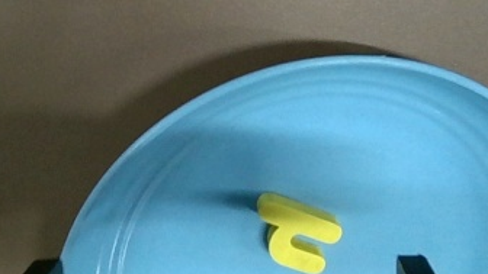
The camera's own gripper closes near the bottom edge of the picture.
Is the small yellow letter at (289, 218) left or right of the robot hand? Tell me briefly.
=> Right, as far as I can tell.
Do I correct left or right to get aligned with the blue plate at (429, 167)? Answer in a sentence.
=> I'd say right.
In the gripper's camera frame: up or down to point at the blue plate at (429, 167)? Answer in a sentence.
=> Go up to aim at the blue plate at (429, 167).
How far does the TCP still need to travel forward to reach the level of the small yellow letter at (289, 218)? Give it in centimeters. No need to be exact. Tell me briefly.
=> Close to 4 centimeters.
